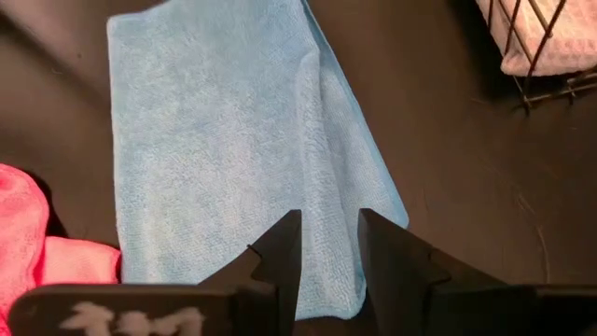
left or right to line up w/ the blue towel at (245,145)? left
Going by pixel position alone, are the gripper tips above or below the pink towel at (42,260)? above
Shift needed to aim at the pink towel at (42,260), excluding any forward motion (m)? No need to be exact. left: 0.20, down: 0.08
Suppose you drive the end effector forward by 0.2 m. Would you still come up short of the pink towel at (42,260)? nope
